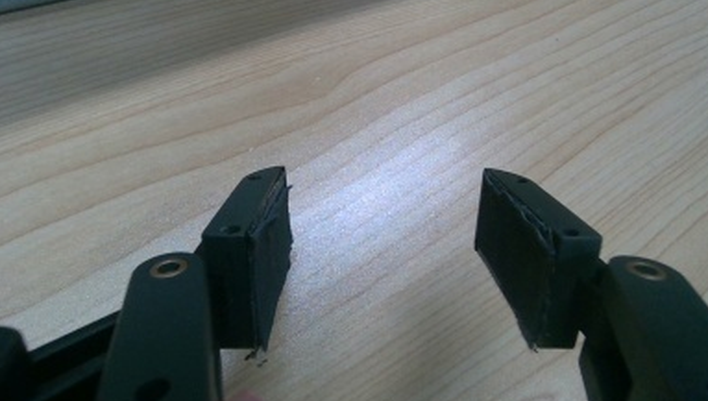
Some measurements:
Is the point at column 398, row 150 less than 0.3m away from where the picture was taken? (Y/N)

Y.

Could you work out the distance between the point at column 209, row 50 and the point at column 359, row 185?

About 0.075m.

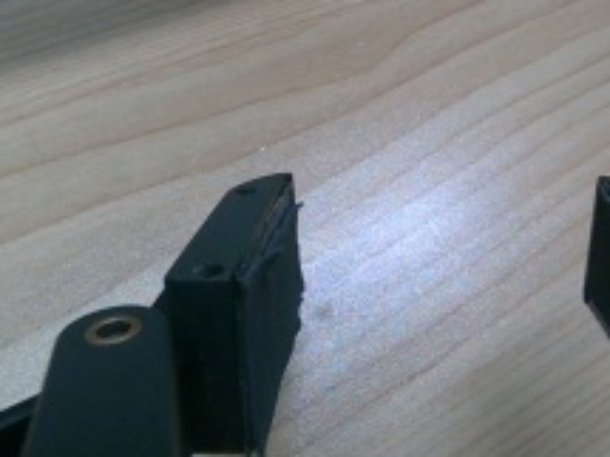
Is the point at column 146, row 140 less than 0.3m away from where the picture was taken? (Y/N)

Y.

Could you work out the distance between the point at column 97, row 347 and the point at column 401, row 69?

About 0.106m.

